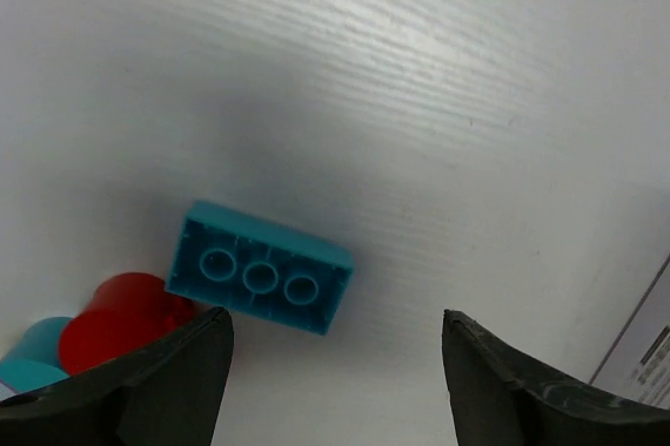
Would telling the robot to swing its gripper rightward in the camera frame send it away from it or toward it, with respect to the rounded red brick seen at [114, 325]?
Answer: away from it
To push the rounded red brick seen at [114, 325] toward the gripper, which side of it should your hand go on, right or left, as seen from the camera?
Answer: left
